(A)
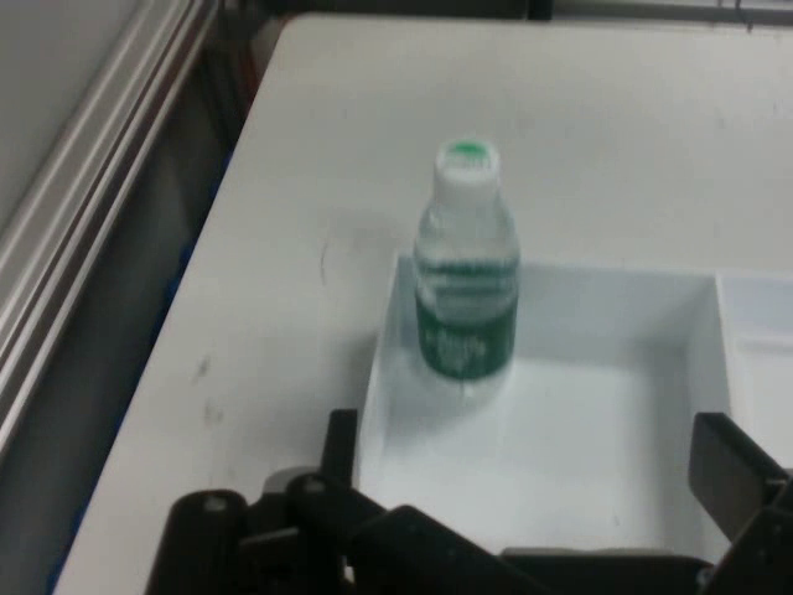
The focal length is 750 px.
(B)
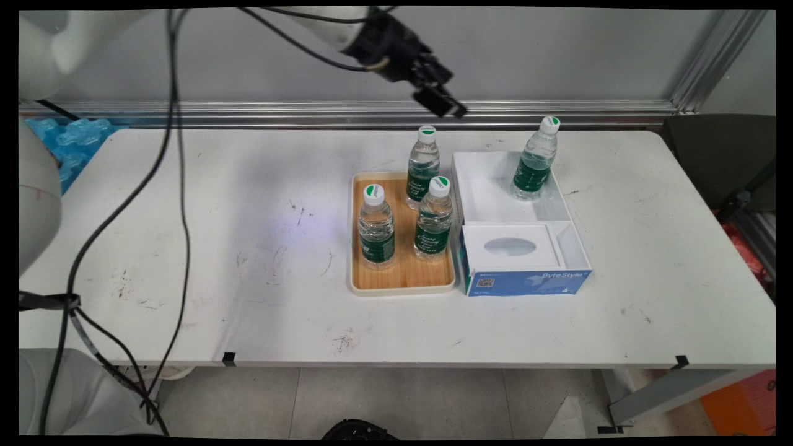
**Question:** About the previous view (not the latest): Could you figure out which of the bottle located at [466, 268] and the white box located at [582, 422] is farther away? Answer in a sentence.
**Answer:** The white box is deeper.

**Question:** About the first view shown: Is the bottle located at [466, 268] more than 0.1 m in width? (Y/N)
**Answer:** N.

